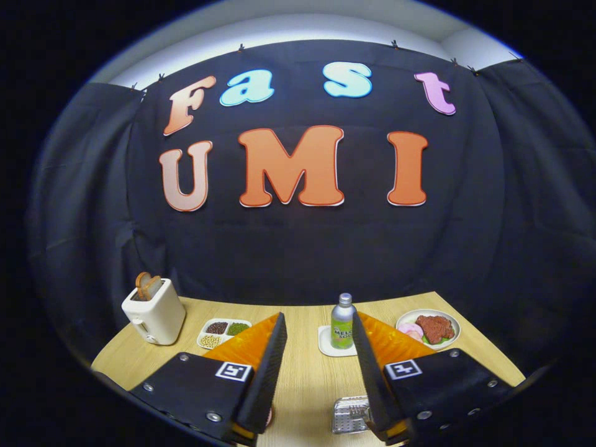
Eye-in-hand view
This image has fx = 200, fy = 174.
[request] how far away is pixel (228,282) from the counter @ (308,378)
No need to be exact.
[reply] 58 cm
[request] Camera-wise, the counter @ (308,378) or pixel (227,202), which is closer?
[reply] the counter @ (308,378)
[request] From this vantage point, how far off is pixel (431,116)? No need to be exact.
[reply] 53 cm
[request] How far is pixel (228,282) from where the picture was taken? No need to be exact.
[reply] 80 cm
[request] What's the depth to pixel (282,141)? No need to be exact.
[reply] 64 cm
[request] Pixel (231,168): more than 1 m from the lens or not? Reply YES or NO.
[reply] NO
